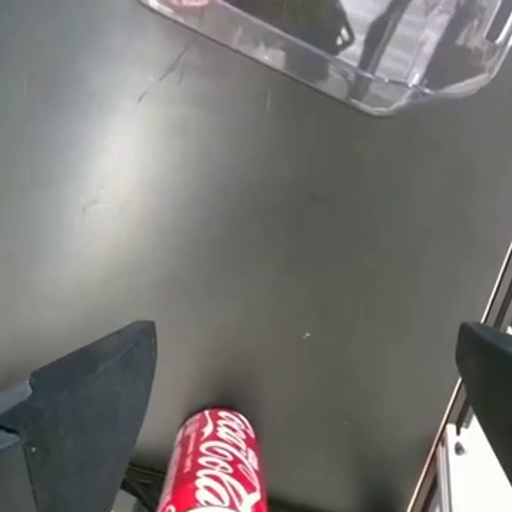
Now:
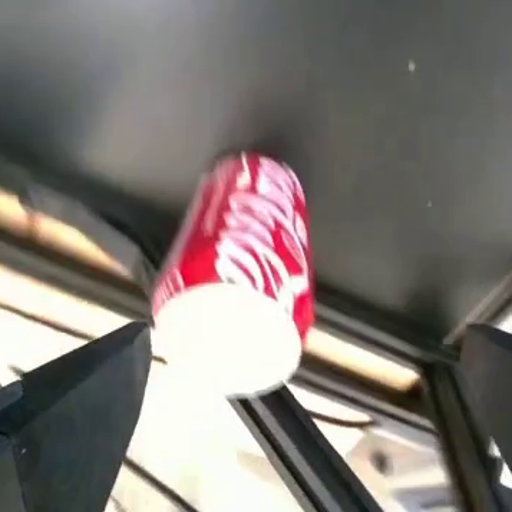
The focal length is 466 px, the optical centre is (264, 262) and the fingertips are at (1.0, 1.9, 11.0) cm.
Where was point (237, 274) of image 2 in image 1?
[211, 498]
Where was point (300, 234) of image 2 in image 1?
[252, 462]
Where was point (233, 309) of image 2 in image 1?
out of view
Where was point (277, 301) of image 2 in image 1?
out of view
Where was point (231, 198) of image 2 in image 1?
[201, 446]
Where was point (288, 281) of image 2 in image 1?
[247, 498]
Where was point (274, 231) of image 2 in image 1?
[233, 464]
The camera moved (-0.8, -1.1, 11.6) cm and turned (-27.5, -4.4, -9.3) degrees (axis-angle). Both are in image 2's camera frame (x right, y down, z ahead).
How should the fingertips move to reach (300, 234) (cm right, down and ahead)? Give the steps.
Match in image 1: (252, 462)
Lens distortion: small
With the camera's turn undone = (252, 462) rotated by (27.5, 4.4, 9.3) degrees = (276, 227)
Disparity in x = 276 - 300 = -24 px
Pixels from centre = 276 - 264 = 12 px
Depth = (focal length * move right - pixels from centre * move ahead) / disparity = (466 * (-0.8) - 12 * 11.6) / (-24) = (-372.8 - 139.2) / (-24) = -512 / (-24) = 21.3 cm
Right of the camera = (x - centre x) * depth / focal length = (300 - 264) * 21.3 / 466 = 1.6 cm
Down from the camera = (y - centre y) * depth / focal length = (234 - 262) * 21.3 / 466 = -1.3 cm
Offset = (right, down, depth) - fingertips = (1.6, -1.3, 21.3) - (1.0, 1.9, 11.0) = (0.6, -3.2, 10.3) cm
Is that point where the fingertips would close? no
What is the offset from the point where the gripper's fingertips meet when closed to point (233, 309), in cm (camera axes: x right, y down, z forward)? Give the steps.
Match in image 1: out of view, so can't triangulate
Depth by eye ~ 17.0 cm
Right of the camera = (x - centre x) * depth / focal length = (233 - 264) * 17.0 / 466 = -1.1 cm
Down from the camera = (y - centre y) * depth / focal length = (309 - 262) * 17.0 / 466 = 1.7 cm
Offset = (right, down, depth) - fingertips = (-1.1, 1.7, 17.0) - (1.0, 1.9, 11.0) = (-2.1, -0.2, 6.0) cm
Is that point where the fingertips would close? no
